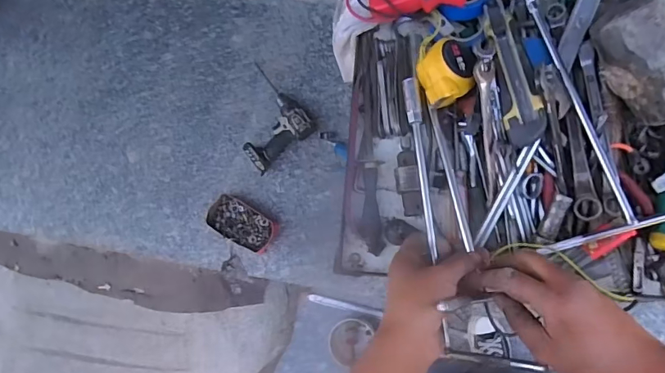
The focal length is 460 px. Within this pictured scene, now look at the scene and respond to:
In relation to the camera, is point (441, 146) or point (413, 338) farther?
point (441, 146)

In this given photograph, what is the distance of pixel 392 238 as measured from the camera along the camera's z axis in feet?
1.60

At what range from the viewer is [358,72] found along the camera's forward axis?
52.9 cm

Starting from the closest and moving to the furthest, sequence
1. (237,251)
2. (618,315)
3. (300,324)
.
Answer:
(618,315) < (237,251) < (300,324)

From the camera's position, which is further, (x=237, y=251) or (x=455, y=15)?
(x=237, y=251)

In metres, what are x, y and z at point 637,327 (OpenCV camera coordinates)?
(0.241, 0.112, 0.362)

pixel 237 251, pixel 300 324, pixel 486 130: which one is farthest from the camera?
pixel 300 324

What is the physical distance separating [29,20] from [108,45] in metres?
0.26

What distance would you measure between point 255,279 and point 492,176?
931mm

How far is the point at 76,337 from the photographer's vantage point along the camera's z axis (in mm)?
1401

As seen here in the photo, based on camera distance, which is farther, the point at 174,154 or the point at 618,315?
the point at 174,154

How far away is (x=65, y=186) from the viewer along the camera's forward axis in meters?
1.35

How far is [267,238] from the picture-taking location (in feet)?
4.01

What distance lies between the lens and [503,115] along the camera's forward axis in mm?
461

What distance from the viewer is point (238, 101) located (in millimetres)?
1297

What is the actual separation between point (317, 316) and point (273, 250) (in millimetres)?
283

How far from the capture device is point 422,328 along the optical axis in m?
0.37

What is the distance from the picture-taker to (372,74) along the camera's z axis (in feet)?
1.72

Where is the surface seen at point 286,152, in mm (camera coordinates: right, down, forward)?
(-126, -92, 1247)

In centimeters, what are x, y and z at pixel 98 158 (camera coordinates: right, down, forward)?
(-68.2, -8.2, 133.8)

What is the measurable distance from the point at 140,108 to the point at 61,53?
0.31 meters

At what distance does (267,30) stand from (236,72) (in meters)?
0.15

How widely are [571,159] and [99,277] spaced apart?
4.376 feet
